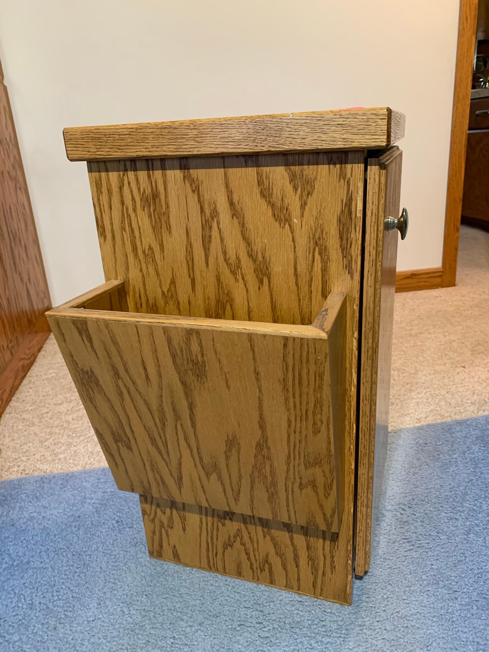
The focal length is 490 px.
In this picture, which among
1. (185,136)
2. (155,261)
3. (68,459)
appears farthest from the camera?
(68,459)

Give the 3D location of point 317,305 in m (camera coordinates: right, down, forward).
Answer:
(0.09, -0.03, 0.60)

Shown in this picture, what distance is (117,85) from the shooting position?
166cm

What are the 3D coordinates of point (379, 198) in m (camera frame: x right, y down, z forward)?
(0.15, -0.14, 0.53)

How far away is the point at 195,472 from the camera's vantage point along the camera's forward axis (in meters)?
0.66

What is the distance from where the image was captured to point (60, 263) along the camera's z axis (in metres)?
1.84

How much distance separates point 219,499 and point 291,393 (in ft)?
0.79

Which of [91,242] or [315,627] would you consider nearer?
[315,627]

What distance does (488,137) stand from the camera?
108 inches

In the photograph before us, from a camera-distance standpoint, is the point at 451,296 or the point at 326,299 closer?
the point at 326,299

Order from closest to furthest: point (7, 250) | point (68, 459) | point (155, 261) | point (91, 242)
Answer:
point (155, 261) → point (68, 459) → point (7, 250) → point (91, 242)

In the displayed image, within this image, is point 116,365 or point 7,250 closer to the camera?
point 116,365

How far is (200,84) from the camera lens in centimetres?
168

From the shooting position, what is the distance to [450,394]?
50.8 inches

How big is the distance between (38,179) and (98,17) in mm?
568

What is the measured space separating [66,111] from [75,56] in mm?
175

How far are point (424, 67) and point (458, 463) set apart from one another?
144 centimetres

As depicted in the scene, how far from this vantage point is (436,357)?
4.92 ft

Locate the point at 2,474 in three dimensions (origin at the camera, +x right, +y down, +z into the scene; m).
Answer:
(-0.54, 0.33, 1.09)

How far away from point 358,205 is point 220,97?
136 cm

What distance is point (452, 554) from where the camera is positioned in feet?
2.64

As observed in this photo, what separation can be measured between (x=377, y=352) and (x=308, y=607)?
1.34 feet

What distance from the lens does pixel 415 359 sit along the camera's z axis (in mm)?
1493
